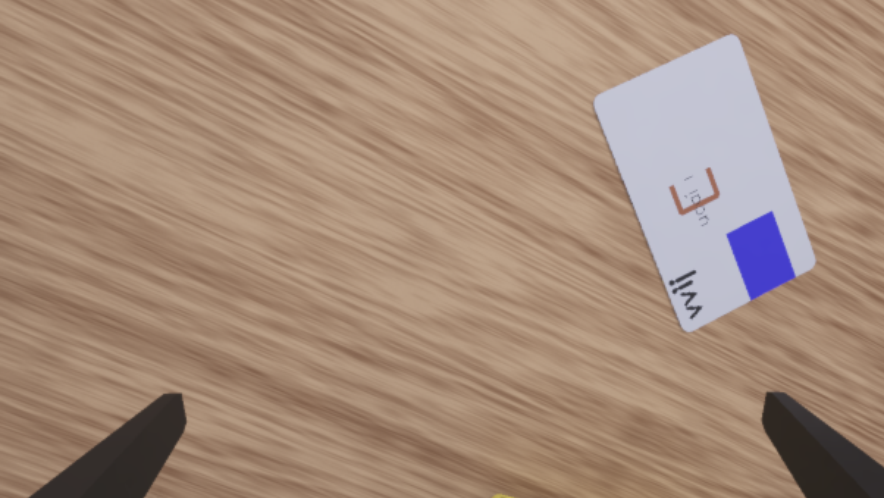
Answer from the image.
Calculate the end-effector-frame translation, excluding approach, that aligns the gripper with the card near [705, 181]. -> Right 7.7 centimeters / up 1.8 centimeters
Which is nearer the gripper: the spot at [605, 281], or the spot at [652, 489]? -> The spot at [605, 281]
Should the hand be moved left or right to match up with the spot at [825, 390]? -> Right
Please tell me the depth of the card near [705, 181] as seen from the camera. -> Approx. 18.9 centimeters
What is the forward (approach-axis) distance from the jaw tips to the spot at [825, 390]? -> Approx. 8.4 centimeters
